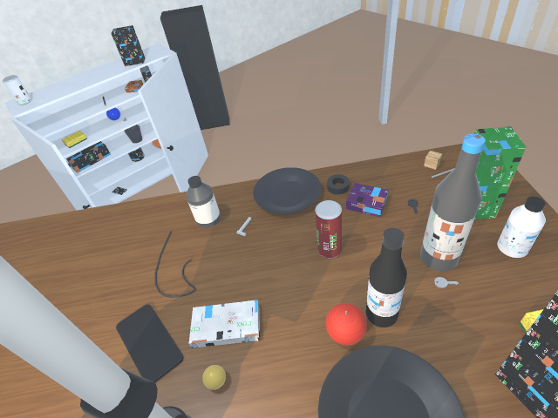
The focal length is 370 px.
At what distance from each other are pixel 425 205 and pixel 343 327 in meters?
0.415

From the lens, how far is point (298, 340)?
701 millimetres

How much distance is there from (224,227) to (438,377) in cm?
55.8

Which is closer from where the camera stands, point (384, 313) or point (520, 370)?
point (520, 370)

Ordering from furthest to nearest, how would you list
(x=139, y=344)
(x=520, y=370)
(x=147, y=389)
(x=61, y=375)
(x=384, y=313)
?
(x=139, y=344) > (x=384, y=313) > (x=520, y=370) > (x=147, y=389) > (x=61, y=375)

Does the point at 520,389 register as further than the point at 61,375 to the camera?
Yes

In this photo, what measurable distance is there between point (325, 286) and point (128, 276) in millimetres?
449

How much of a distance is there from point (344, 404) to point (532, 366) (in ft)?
0.922

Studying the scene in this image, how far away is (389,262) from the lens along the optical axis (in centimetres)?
58.0

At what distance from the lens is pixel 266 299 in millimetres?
771

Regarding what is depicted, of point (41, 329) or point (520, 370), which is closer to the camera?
point (41, 329)

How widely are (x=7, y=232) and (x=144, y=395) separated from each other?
80.9 cm

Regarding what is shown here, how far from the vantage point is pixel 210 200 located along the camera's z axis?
2.916 ft

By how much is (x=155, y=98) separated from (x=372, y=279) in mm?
1610

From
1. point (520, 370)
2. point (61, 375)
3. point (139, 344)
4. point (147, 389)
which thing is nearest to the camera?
point (61, 375)

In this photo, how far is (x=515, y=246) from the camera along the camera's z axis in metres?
0.750

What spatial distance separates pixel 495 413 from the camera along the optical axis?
580mm

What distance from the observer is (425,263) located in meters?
0.782

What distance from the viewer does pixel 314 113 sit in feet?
8.936

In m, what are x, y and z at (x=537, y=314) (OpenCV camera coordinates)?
(0.446, 0.183, 0.643)

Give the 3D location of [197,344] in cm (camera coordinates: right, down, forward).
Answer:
(-15.4, 25.6, 70.4)

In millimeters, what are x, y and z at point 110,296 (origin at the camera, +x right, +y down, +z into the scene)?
(-372, 193, 822)

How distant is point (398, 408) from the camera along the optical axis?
59.6 cm
